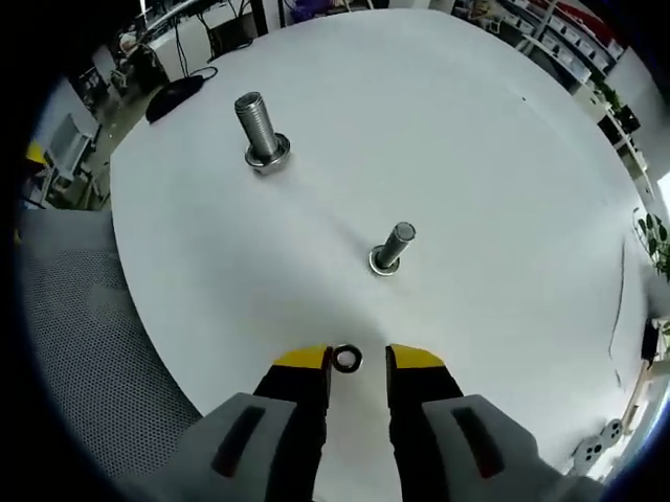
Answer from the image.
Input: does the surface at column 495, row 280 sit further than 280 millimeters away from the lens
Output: No
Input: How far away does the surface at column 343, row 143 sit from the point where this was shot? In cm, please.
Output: 17.1 centimeters
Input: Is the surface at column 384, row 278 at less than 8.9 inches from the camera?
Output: Yes
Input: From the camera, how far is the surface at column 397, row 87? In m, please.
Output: 0.200 meters
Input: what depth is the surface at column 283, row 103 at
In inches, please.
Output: 7.4 inches
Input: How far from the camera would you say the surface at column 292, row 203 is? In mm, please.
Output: 155 millimeters
